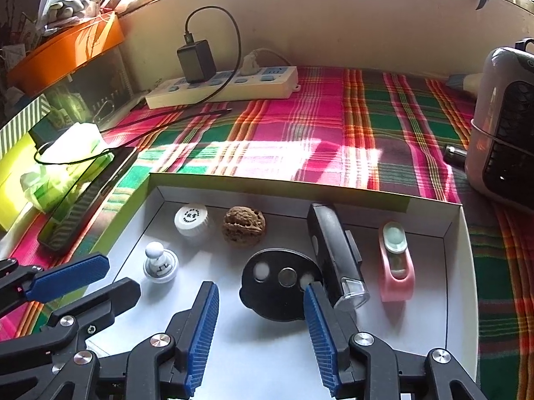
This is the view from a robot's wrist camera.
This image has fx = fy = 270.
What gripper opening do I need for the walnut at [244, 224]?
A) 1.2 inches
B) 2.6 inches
A)
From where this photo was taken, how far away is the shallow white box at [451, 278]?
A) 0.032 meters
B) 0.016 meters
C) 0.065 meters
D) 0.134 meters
D)
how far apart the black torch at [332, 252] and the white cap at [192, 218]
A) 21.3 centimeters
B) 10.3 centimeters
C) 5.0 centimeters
B)
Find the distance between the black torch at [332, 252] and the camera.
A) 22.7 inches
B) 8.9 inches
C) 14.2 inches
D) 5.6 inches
D)
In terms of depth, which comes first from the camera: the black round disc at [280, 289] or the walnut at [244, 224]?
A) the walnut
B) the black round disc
B)
